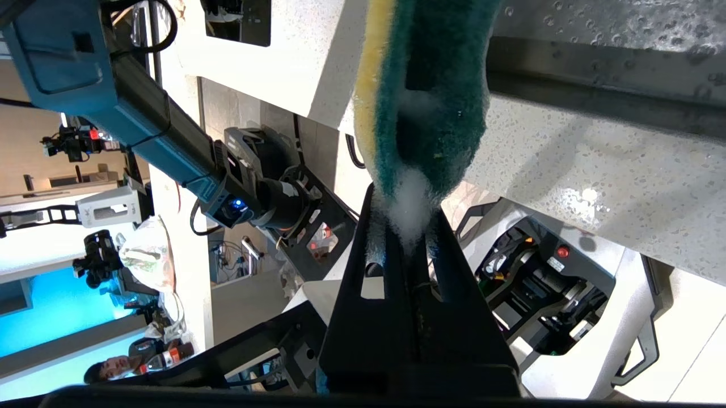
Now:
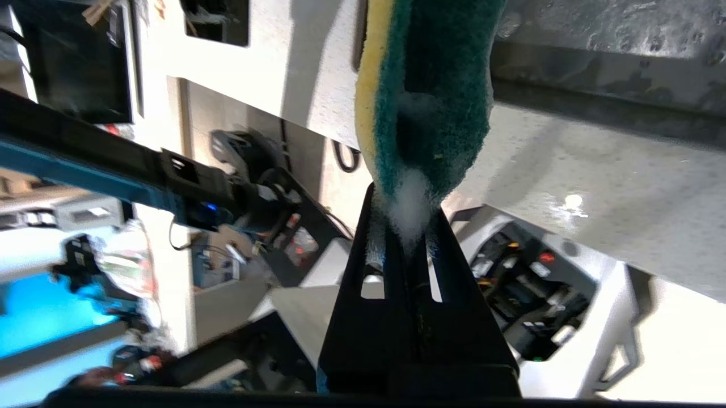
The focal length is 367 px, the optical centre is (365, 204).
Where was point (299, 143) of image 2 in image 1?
[312, 140]
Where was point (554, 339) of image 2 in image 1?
[571, 333]
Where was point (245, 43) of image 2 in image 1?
[265, 42]
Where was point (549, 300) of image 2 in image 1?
[566, 295]
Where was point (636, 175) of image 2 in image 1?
[661, 171]
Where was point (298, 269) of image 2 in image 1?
[318, 263]
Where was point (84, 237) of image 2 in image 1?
[105, 232]
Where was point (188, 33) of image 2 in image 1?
[207, 32]
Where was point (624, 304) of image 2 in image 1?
[642, 298]
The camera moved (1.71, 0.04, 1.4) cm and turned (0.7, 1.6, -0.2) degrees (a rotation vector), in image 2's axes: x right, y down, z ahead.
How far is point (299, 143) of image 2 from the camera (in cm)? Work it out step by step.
Match in image 1: (312, 140)
Lens distortion: small
Without the rotation = (312, 140) rotated by (-0.7, -1.6, 0.2) degrees = (302, 144)
Parallax in x = 302 − 299 = 3 px, too small to triangulate
Depth ≈ 207.3 cm
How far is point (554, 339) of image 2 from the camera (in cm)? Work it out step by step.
Match in image 1: (571, 333)
Lens distortion: small
Without the rotation = (571, 333) rotated by (-0.7, -1.6, 0.2) degrees = (558, 337)
Parallax in x = 558 − 554 = 4 px, too small to triangulate
Depth ≈ 99.8 cm
